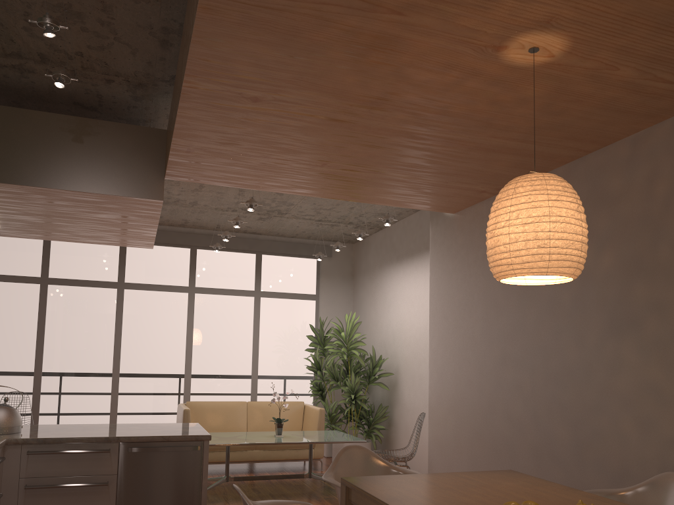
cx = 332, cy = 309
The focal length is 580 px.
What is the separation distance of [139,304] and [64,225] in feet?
10.7

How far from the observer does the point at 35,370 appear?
8085 millimetres

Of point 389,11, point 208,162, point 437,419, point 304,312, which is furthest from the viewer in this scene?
point 304,312

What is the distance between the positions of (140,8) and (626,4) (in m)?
2.56

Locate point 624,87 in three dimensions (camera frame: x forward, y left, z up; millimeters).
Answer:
(2897, -1458, 1104)

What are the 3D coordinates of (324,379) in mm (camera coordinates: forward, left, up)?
(8600, 128, -1040)

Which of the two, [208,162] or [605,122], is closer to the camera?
[605,122]

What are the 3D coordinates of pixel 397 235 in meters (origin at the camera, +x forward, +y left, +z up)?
(8.20, -0.92, 1.03)

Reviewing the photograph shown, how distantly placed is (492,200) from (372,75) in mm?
2291

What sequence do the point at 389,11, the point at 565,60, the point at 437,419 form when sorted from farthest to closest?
the point at 437,419, the point at 565,60, the point at 389,11

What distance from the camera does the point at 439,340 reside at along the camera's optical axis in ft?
18.1

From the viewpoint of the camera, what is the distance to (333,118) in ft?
11.0

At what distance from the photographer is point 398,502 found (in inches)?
96.8

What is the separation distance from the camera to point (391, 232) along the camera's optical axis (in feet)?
27.6

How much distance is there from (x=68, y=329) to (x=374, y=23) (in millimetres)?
7225

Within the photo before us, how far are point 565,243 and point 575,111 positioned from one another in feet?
4.20

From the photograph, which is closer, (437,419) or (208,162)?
(208,162)

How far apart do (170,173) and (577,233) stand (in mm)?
3131

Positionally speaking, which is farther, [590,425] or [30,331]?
[30,331]

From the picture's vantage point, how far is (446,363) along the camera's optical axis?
5374 mm

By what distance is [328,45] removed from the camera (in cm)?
258

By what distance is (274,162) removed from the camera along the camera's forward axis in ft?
13.5

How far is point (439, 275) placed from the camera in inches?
220
